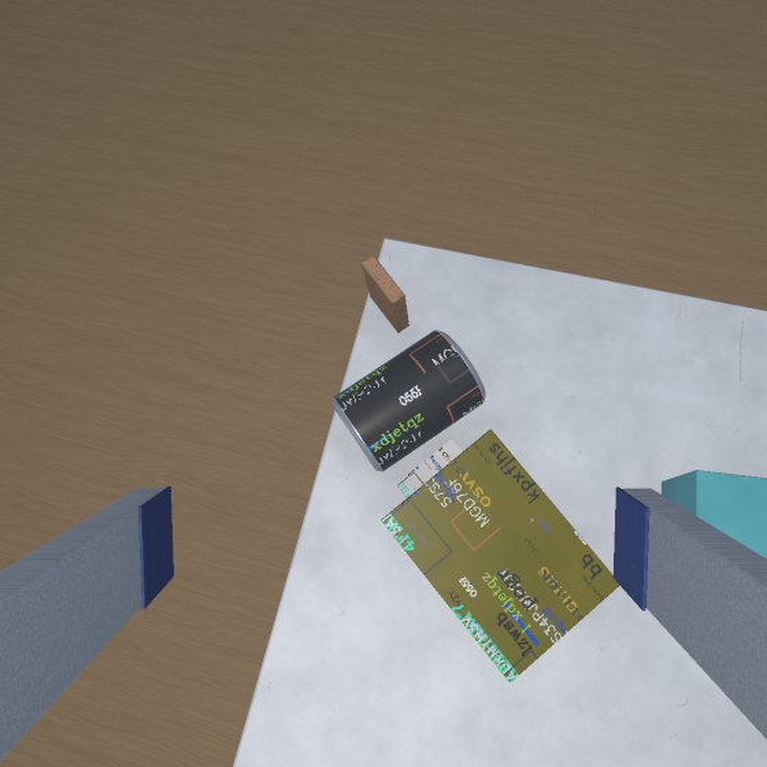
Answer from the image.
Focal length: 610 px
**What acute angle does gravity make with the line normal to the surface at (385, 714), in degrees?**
0

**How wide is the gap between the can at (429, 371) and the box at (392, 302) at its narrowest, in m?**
0.030

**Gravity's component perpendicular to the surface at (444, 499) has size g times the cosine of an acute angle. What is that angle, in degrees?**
9

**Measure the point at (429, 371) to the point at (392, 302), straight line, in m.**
0.068

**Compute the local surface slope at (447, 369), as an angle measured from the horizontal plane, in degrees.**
8

